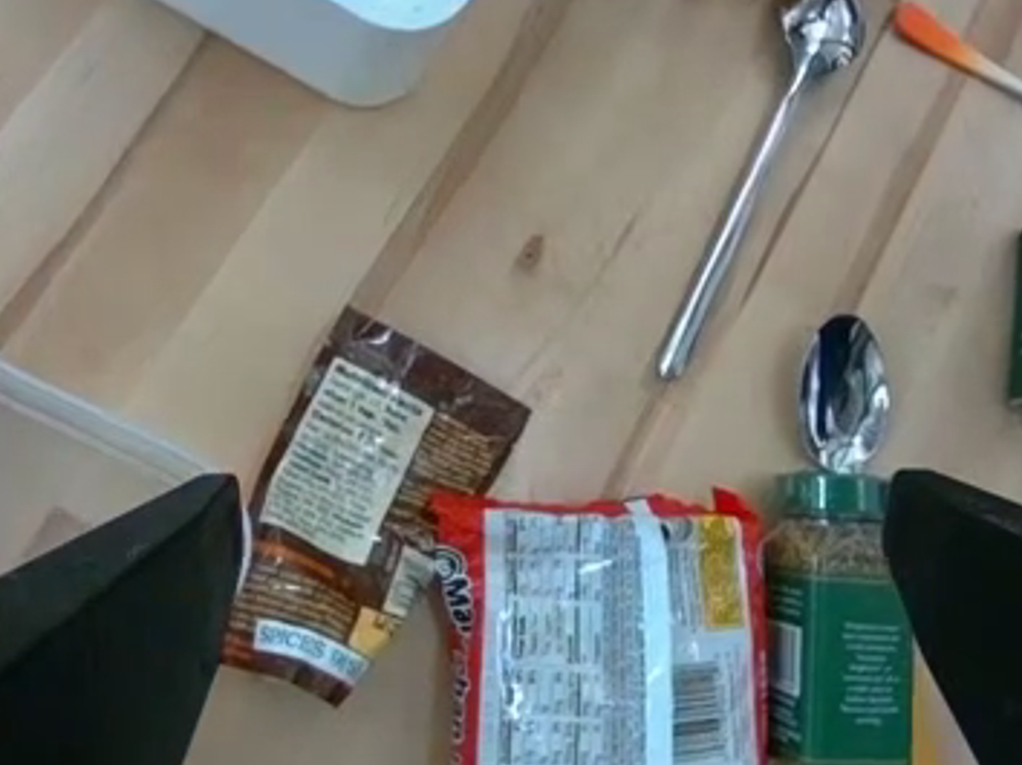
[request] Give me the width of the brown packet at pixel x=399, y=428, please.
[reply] 61 millimetres
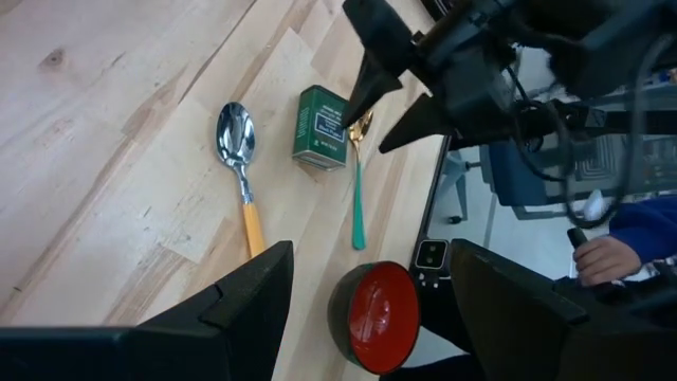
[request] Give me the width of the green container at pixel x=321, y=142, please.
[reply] 58 millimetres
